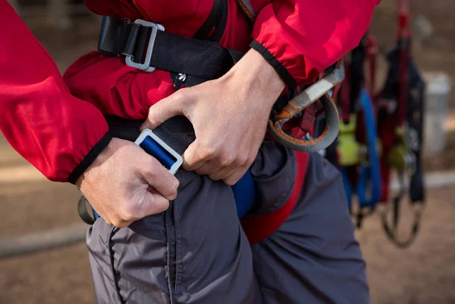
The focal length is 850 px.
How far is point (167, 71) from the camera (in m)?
0.992
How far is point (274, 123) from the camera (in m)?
1.037
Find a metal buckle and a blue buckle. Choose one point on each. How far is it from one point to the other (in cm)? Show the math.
Metal buckle: at (149, 47), depth: about 97.8 cm
Blue buckle: at (159, 150), depth: about 96.1 cm
Difference in the image plane: about 11.9 cm
Depth difference = 97.8 - 96.1 = 1.7 cm
Distance = sqrt(difference in the image plane^2 + depth difference^2) = sqrt(11.9^2 + 1.7^2) = 12.0 cm
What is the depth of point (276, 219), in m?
1.112
